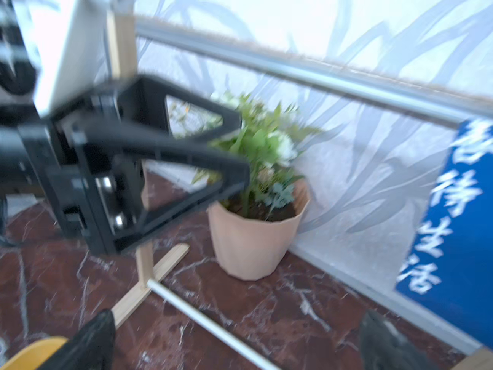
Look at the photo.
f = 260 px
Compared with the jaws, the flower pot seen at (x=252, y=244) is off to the right.
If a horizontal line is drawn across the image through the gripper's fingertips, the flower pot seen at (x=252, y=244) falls above it.
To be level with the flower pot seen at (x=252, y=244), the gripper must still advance 29.7 cm.
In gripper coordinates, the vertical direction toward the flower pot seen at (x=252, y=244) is down.
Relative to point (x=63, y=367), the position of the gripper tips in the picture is higher.
